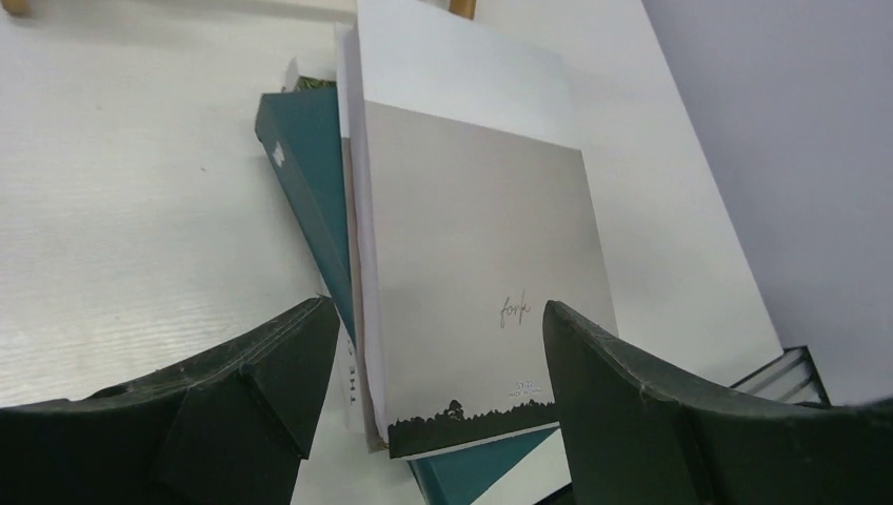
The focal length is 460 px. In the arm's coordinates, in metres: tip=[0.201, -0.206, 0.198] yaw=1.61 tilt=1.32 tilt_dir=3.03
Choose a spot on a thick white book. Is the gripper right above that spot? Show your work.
Thick white book: pixel (478, 230)
Going straight down, the gripper lands at: (302, 375)
Offset right in the image ≈ 0.065 m
Offset up in the image ≈ 0.075 m
Image right, in the arm's axes = (cos(yaw), sin(yaw)) = (cos(1.61), sin(1.61)) = (-0.039, 0.999)
Image up, in the arm's axes = (-sin(yaw), cos(yaw)) = (-0.999, -0.039)
Move = offset right × image right + offset up × image up = 0.065 × (-0.039, 0.999) + 0.075 × (-0.999, -0.039) = (-0.077, 0.062) m
New position = tip + move = (0.201, -0.206) + (-0.077, 0.062) = (0.124, -0.144) m
Length of the move = √((-0.077)² + 0.062²) = 0.099 m
Lined up (within 0.02 m)? 0.099 ≥ 0.02, so no
